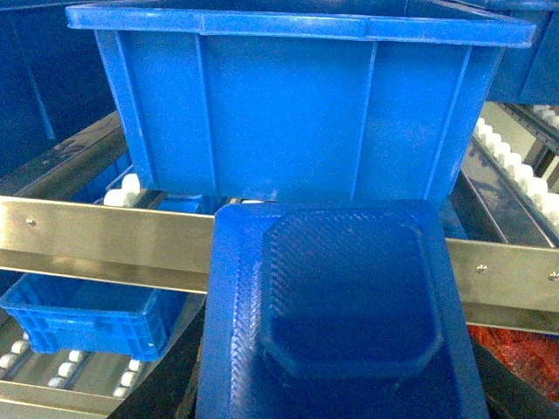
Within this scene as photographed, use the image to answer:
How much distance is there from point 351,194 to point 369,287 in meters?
0.27

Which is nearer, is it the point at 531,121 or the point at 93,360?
the point at 531,121

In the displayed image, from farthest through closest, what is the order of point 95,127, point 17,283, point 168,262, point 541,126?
1. point 17,283
2. point 541,126
3. point 95,127
4. point 168,262

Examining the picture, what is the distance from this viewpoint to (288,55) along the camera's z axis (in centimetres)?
26.2

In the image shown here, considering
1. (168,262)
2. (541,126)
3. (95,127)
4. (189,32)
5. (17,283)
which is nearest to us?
(189,32)

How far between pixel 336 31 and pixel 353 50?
2.3 cm

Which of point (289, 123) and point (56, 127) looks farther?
point (56, 127)

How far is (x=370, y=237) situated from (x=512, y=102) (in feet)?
2.59

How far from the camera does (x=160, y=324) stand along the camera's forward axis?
782 millimetres

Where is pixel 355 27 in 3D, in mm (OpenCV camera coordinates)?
(45, -126, 231)

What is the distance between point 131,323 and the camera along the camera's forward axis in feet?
2.40

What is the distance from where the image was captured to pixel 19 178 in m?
0.34

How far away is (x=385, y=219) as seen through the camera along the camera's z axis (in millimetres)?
69

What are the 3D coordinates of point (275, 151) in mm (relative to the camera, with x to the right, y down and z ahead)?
(-11, -59, 314)

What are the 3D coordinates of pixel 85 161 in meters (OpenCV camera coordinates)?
(-0.225, -0.063, 0.389)

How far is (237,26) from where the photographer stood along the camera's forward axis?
0.24 metres

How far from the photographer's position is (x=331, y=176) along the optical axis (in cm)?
31.9

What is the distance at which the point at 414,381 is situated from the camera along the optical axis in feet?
0.20

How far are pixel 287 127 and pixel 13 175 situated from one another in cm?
28.0

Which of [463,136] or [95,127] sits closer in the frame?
[463,136]

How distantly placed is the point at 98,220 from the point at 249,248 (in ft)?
0.96

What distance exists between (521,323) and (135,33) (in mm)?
396

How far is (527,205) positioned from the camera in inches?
12.61
